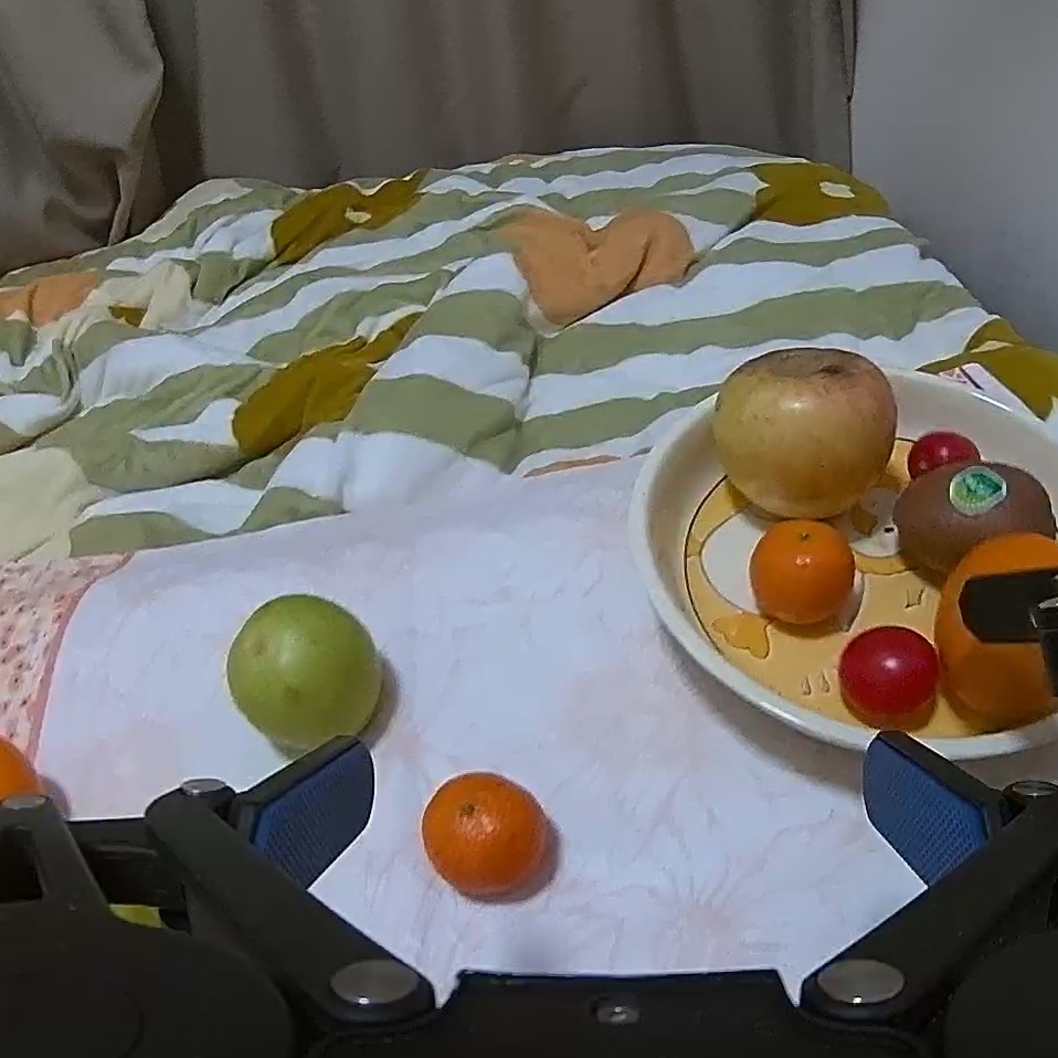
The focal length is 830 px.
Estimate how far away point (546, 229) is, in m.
0.876
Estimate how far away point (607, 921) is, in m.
0.227
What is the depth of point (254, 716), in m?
0.250
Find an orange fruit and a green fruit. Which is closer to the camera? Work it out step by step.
Orange fruit: at (486, 832), depth ≈ 22.1 cm
Green fruit: at (302, 667), depth ≈ 24.9 cm
Depths: 22.1 < 24.9
Answer: orange fruit
